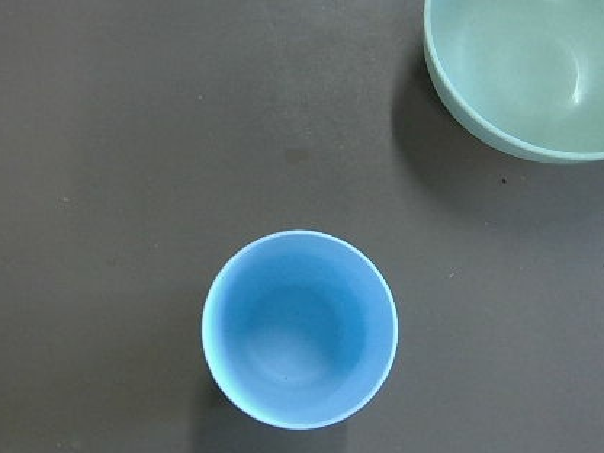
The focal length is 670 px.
how far apart pixel (16, 408) and pixel (501, 337)
[cm]
Answer:
About 25.0 cm.
What's the distance from my viewpoint to pixel (68, 103) (cm)?
Answer:
About 36.6 cm.
Pixel (424, 331) — depth (cm)?
Answer:
About 35.2 cm.
how far pixel (15, 58) from pixel (588, 339)
[cm]
Answer:
About 34.4 cm.
What's the camera's distance to pixel (501, 337) (cm)?
Answer:
About 35.3 cm.
Pixel (588, 339) — depth (cm)?
Answer:
About 35.5 cm.
distance camera pixel (15, 58)
[cm]
Answer:
About 36.9 cm.
